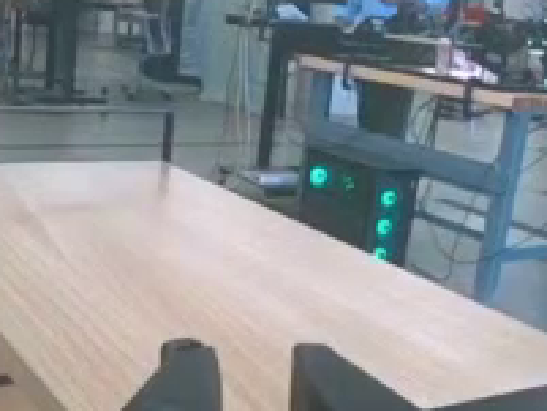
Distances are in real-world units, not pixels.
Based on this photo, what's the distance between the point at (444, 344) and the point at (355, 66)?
260 centimetres

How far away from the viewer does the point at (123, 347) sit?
28 centimetres

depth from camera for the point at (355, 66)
287 centimetres

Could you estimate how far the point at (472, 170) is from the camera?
281 centimetres

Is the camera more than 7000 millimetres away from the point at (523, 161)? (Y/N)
N

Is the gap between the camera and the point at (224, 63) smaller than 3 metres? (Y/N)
N

